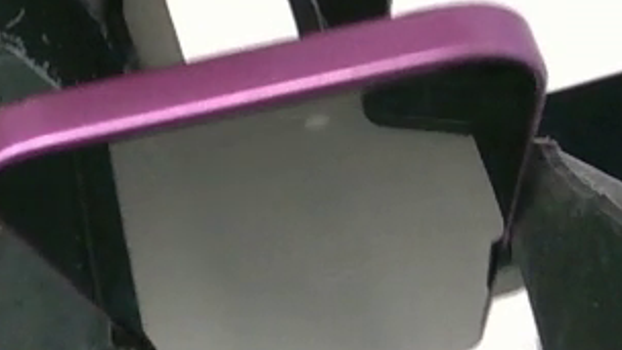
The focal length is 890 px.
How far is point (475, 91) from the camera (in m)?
0.105
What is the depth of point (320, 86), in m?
0.101
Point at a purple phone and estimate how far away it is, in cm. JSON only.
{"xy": [258, 195], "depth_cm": 12.0}
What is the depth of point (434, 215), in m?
0.134
